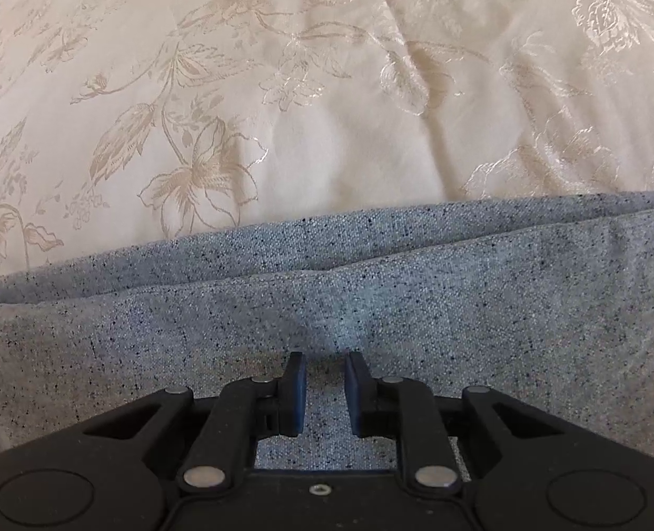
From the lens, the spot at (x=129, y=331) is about 7 in away.
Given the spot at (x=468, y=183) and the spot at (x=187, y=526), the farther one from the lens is the spot at (x=468, y=183).
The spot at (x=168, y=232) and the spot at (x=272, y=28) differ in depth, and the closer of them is the spot at (x=168, y=232).
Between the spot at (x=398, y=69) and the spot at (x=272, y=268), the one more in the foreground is the spot at (x=272, y=268).
